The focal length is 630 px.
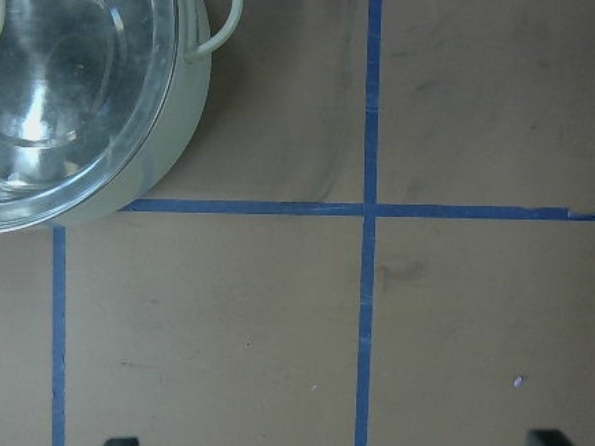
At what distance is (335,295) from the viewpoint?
0.50m

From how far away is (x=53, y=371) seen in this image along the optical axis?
1.656ft

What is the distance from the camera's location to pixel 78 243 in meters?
0.49

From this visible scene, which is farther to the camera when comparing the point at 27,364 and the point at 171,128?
the point at 27,364

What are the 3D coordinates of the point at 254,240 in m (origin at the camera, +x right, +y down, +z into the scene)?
(-0.034, 0.014, 0.494)

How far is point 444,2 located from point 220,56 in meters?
0.17

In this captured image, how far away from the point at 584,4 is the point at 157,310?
40.4cm

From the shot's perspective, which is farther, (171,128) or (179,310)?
(179,310)

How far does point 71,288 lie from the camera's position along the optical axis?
498mm

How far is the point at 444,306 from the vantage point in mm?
498

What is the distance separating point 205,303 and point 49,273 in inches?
4.95

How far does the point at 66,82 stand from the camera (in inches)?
15.67

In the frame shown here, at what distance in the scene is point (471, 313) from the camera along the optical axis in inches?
19.63

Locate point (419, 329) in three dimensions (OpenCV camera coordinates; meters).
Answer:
(0.096, 0.084, 0.500)

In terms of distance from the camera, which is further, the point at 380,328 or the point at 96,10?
the point at 380,328

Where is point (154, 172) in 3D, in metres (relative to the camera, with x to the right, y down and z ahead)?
(-0.099, -0.035, 0.435)

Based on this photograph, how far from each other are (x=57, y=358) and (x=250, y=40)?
0.29 metres

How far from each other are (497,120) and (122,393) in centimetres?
36.5

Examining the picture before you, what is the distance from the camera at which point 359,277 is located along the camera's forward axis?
0.50 metres

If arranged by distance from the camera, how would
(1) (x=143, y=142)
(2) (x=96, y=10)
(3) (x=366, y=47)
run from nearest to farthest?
1. (1) (x=143, y=142)
2. (2) (x=96, y=10)
3. (3) (x=366, y=47)

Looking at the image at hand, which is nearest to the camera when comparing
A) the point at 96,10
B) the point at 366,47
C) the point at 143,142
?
the point at 143,142

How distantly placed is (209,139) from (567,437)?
36.8cm

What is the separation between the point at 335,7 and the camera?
477 mm
